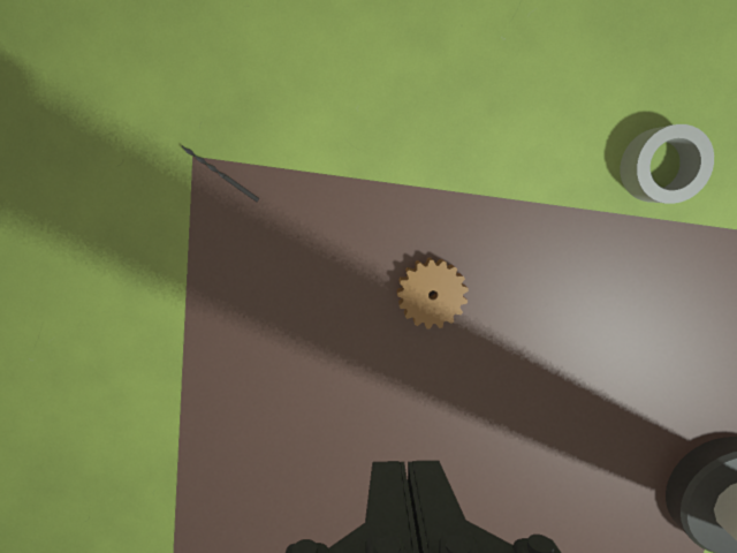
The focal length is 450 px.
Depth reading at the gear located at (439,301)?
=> 304 mm
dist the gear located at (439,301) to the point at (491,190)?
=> 82 mm
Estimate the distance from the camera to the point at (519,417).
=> 335 mm
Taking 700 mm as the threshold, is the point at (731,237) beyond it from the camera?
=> no
